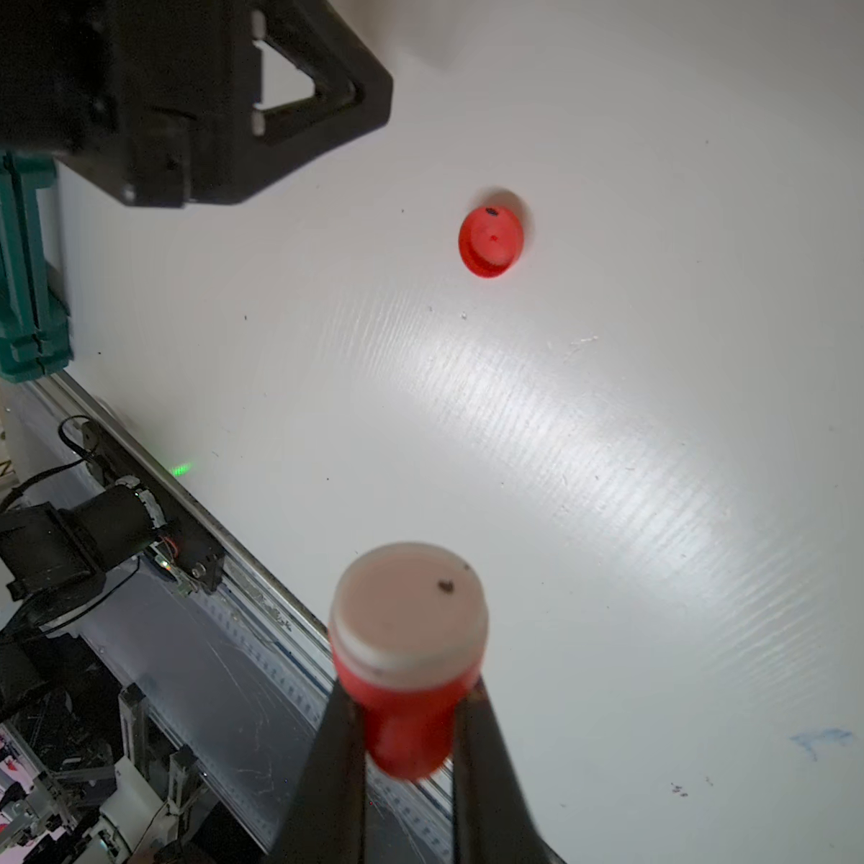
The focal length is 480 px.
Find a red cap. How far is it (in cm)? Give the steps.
Position in the image: (490, 232)
Edge pixels: (466, 216), (513, 263)
Size in pixels = sqrt((513 - 466)^2 + (263 - 216)^2) = 66 px
True size ≈ 2.6 cm
Depth = focal length * true size / size in pixels = 480 * 2.6 / 66 = 18.9 cm
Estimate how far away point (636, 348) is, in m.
0.19
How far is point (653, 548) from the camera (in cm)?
21.4
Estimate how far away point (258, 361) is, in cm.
30.1
